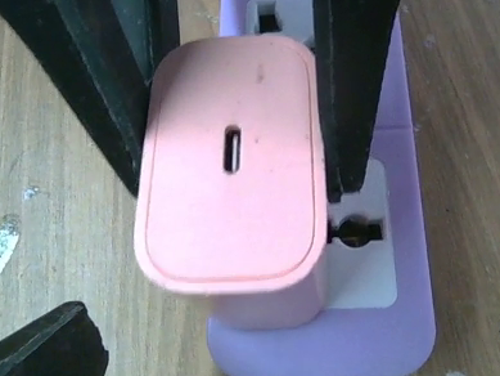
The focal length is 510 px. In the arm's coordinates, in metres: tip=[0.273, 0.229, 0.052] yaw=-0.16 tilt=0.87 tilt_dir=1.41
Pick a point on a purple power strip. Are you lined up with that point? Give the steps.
Purple power strip: at (347, 344)
Where the gripper would land if lowered straight down: (302, 329)
Gap right in the picture: about 0.009 m
Gap up in the picture: about -0.002 m
Picture right, in the arm's axes = (cos(yaw), sin(yaw)) = (cos(-0.16), sin(-0.16)) = (0.987, -0.159)
Picture up, in the arm's axes = (-sin(yaw), cos(yaw)) = (0.159, 0.987)
Move = gap right * picture right + gap up * picture up = 0.009 * (0.987, -0.159) + (-0.002) * (0.159, 0.987) = (0.009, -0.003) m
Target = tip + move = (0.273, 0.229) + (0.009, -0.003) = (0.282, 0.226) m
Length of the move = sqrt(0.009^2 + (-0.003)^2) = 0.009 m
Lined up (within 0.02 m)? 0.009 < 0.02, so yes
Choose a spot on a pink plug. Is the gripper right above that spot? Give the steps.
Pink plug: at (230, 215)
Where the gripper would land if lowered straight down: (302, 329)
Gap right in the picture: about -0.009 m
Gap up in the picture: about 0.014 m
Picture right, in the arm's axes = (cos(yaw), sin(yaw)) = (cos(-0.16), sin(-0.16)) = (0.987, -0.159)
Picture up, in the arm's axes = (-sin(yaw), cos(yaw)) = (0.159, 0.987)
Move = gap right * picture right + gap up * picture up = -0.009 * (0.987, -0.159) + 0.014 * (0.159, 0.987) = (-0.007, 0.015) m
Target = tip + move = (0.273, 0.229) + (-0.007, 0.015) = (0.266, 0.244) m
Length of the move = sqrt((-0.007)^2 + 0.015^2) = 0.017 m
Lined up (within 0.02 m)? 0.017 < 0.02, so yes
